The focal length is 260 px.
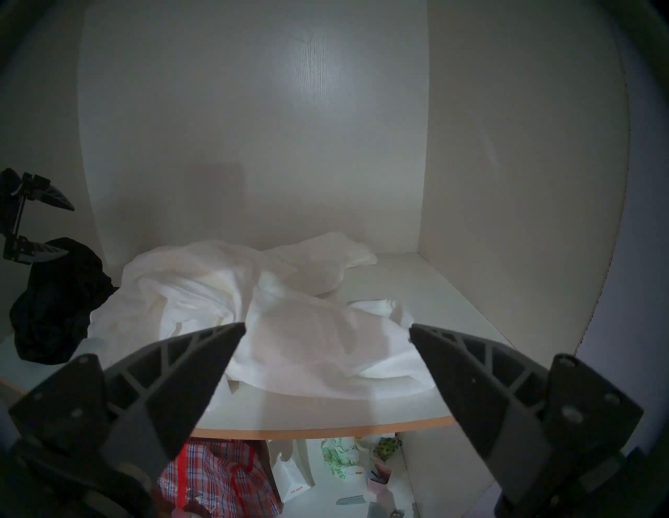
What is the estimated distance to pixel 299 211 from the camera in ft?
2.240

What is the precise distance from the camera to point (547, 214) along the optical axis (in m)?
0.291

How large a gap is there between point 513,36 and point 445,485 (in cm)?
91.2

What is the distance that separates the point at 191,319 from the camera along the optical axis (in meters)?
0.252

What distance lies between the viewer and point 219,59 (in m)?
0.537

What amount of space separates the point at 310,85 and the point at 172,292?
56.1 cm

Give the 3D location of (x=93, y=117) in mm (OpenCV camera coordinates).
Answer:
(-653, -381, 550)

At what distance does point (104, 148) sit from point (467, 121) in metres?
0.896

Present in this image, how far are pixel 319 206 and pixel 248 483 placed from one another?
66.1 cm

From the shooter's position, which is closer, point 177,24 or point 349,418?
point 349,418

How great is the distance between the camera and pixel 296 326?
0.966ft

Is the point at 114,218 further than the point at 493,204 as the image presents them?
Yes

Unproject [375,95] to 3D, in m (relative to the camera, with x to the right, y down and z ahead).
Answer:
(0.110, -0.391, 0.588)

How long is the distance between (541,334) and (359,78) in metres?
0.635

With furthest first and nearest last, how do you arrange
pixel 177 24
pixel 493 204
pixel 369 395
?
pixel 177 24
pixel 493 204
pixel 369 395

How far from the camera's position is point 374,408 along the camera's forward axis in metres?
0.274

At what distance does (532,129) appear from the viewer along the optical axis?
29.7 cm

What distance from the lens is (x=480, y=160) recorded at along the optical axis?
0.426 meters

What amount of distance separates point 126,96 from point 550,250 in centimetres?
94.7

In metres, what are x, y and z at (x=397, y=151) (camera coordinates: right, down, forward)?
(0.173, -0.268, 0.638)

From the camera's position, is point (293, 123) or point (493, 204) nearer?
point (493, 204)

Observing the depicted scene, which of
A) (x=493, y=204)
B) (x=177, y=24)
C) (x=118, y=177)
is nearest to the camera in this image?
(x=493, y=204)

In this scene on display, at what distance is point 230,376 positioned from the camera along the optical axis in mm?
285
